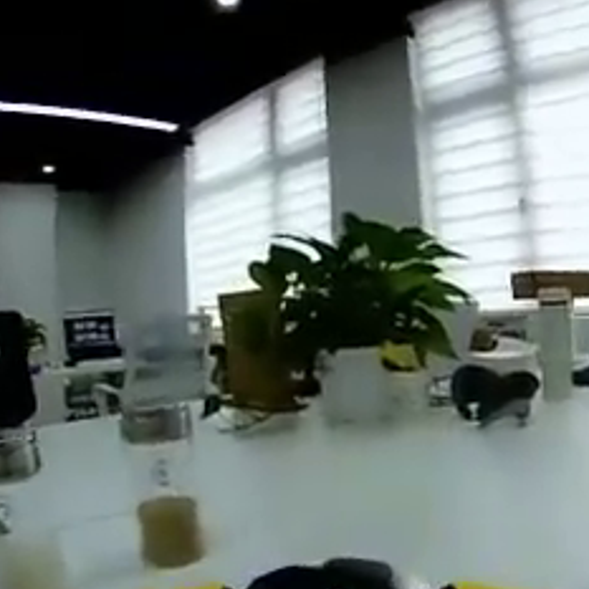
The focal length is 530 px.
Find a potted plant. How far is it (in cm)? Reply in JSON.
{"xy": [367, 289], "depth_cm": 86.4}
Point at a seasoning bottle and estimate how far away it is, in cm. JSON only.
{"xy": [18, 547], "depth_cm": 25.8}
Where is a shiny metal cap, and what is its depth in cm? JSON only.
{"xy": [150, 423], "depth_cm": 36.2}
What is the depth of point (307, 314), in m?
0.92
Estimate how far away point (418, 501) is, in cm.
50.2
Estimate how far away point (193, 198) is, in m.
4.15
